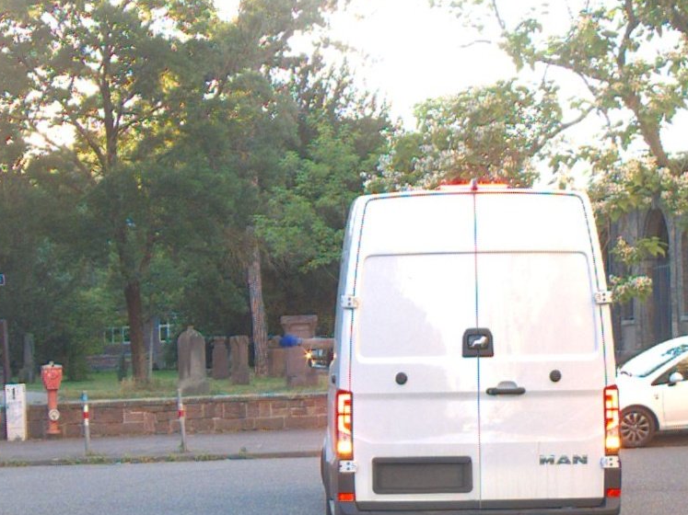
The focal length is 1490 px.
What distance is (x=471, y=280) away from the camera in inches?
384

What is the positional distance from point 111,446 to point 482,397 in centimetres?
1521

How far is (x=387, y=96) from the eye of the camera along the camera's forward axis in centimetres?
6910

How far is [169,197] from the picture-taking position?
40920mm

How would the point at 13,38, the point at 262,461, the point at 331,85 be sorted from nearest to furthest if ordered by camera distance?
1. the point at 262,461
2. the point at 13,38
3. the point at 331,85

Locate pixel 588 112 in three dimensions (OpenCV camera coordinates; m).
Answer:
(4.14, -2.33, 25.36)

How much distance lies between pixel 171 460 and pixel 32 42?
71.1ft

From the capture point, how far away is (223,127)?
139ft

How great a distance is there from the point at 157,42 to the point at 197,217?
15.4 ft

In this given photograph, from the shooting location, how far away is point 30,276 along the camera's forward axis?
70.2 metres

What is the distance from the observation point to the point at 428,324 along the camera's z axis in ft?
32.0

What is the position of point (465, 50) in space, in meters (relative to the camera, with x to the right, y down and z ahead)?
(2.06, -3.34, 25.43)

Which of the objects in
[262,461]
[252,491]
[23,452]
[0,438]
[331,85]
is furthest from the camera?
[331,85]

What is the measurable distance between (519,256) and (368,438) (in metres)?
1.51

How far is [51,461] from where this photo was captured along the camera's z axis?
22.7 meters

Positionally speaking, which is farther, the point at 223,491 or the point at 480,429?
the point at 223,491

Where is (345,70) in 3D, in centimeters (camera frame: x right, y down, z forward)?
(8, -799, 6745)

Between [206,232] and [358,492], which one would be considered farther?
[206,232]

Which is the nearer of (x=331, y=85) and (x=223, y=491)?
(x=223, y=491)

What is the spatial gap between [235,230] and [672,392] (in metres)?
28.9

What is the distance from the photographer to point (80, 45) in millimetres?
41761

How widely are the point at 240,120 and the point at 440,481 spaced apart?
39065 mm

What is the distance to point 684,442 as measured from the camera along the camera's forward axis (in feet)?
72.9
